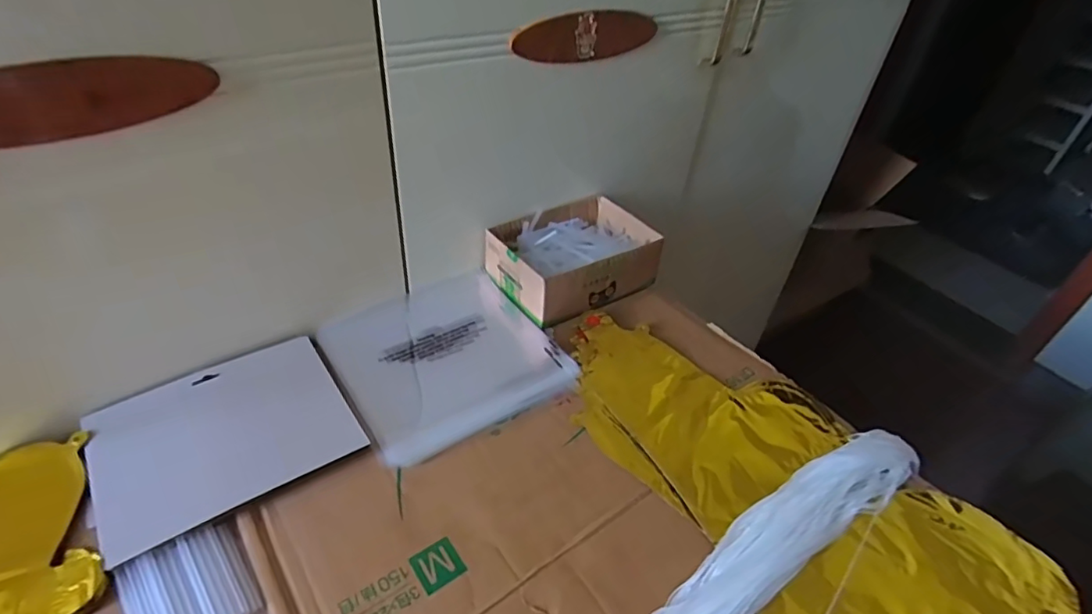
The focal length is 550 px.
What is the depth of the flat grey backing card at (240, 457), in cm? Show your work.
Edges: (91, 499), (335, 382)
Physical size: about 23.8 cm
Size in the image = sqrt((335 - 91)^2 + (499 - 382)^2) = 271 px
Depth = focal length * physical size / size in the image = 550 * 23.8 / 271 = 48.3 cm
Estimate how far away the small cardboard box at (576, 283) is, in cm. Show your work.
Edges: (497, 285), (651, 227)
Physical size: about 20.4 cm
Size in the image = sqrt((651 - 497)^2 + (285 - 227)^2) = 165 px
Depth = focal length * physical size / size in the image = 550 * 20.4 / 165 = 68.0 cm
